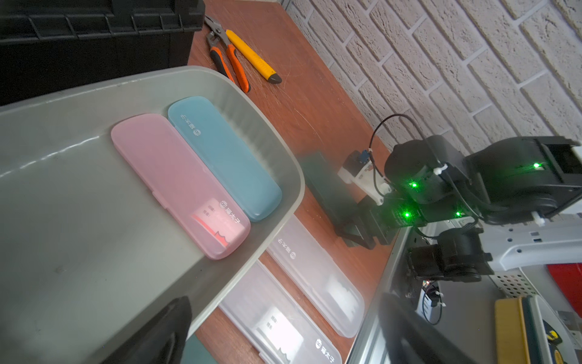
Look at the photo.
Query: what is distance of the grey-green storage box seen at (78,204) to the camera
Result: 226 mm.
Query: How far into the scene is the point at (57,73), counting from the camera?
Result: 219 mm.
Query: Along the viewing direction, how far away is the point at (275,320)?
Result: 280 mm.
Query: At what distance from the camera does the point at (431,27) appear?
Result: 505 mm.
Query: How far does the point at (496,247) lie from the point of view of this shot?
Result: 345 mm.
